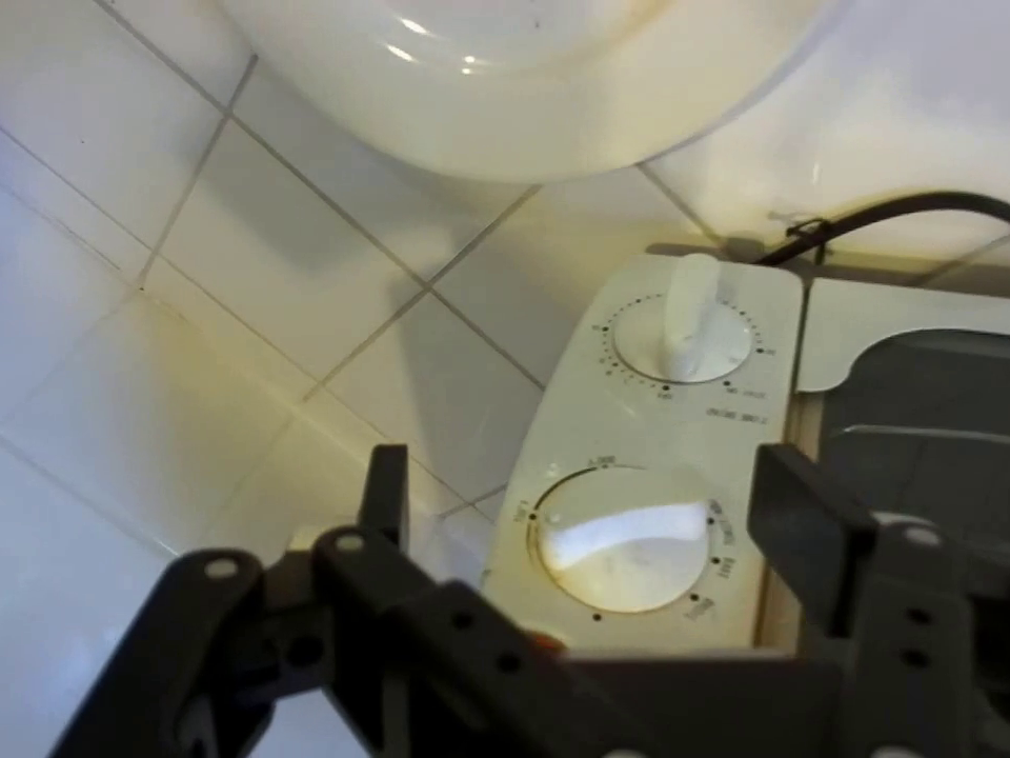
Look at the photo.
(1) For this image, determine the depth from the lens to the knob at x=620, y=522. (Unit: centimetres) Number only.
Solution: 18
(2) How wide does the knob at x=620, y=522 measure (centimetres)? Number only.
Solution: 4
